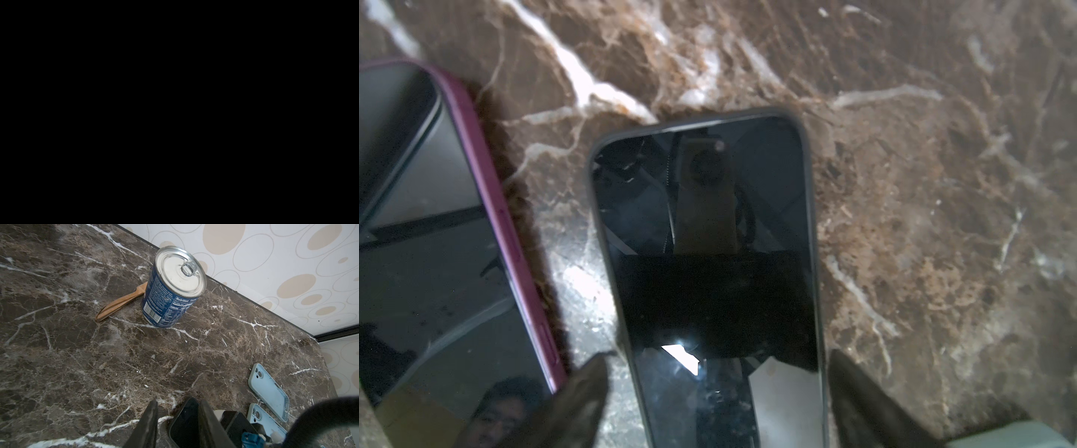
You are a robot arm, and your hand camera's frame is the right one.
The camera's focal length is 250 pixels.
Relative to my fingers, the purple-rimmed phone at (428, 232) is on my left.
For the arm to point straight at the purple-rimmed phone at (428, 232), its up/down shift in the gripper's own frame is 0.05 meters up.
